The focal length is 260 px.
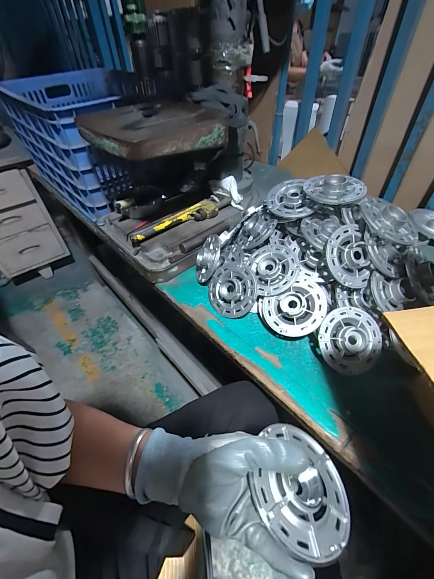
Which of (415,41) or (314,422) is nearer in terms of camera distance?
(314,422)

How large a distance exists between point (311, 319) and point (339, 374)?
3.95 inches

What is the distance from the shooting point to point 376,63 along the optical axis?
71.6cm

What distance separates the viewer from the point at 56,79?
1.009m

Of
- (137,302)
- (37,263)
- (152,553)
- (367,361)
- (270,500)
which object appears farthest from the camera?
(37,263)

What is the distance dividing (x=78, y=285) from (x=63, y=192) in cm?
82.3

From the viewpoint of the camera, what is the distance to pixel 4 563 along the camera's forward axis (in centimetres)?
18.7

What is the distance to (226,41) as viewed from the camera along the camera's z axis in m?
0.572

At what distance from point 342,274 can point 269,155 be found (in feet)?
2.710

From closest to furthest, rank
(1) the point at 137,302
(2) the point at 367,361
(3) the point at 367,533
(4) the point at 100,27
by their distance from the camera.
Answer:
(2) the point at 367,361
(3) the point at 367,533
(1) the point at 137,302
(4) the point at 100,27

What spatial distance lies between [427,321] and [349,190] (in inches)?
13.03

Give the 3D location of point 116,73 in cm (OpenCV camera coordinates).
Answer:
(-40.3, -86.3, 104.4)

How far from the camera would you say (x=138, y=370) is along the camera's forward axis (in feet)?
3.989

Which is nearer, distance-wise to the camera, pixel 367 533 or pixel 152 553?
pixel 152 553

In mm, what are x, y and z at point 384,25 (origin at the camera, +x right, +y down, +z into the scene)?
(431, -676, 669)

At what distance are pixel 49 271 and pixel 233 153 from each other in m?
1.525

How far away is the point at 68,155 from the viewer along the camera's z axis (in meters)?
0.701

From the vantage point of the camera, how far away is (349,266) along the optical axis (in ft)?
1.486

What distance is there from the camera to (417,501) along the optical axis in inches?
12.72

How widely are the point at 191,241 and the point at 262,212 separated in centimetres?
17.8

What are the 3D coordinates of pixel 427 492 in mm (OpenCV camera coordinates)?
(258, 248, 320)

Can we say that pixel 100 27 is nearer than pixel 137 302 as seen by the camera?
No

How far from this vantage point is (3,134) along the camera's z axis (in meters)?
1.327
